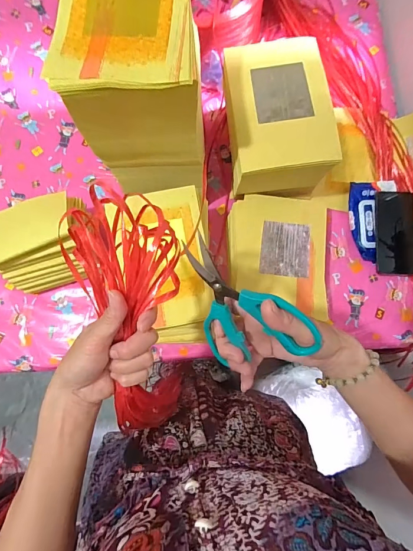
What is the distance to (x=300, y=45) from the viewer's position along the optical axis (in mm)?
555

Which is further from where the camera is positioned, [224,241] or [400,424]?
[224,241]

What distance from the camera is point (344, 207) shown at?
2.230 feet

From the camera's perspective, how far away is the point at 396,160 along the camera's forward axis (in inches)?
27.26

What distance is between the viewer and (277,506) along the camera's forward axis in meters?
0.24

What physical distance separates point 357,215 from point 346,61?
36.8cm

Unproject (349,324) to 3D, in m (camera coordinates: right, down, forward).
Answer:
(0.280, 0.095, 0.646)

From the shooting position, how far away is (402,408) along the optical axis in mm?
334

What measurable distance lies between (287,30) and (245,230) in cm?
51.3

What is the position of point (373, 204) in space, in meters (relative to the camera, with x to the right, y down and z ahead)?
(0.338, -0.144, 0.667)

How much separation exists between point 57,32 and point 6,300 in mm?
475

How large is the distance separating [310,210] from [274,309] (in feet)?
1.37

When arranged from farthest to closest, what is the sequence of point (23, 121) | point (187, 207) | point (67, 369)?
1. point (23, 121)
2. point (187, 207)
3. point (67, 369)

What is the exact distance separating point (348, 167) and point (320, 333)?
526 millimetres

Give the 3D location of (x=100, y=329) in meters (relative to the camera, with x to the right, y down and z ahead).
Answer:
(-0.098, 0.049, 0.302)

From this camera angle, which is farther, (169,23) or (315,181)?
(315,181)

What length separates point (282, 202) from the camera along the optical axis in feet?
2.09

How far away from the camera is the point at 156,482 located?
12.55 inches

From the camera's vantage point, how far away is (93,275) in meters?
0.31

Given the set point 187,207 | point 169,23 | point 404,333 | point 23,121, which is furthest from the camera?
point 23,121

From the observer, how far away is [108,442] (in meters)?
0.63

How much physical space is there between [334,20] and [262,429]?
900 millimetres

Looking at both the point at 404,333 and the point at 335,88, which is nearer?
the point at 404,333
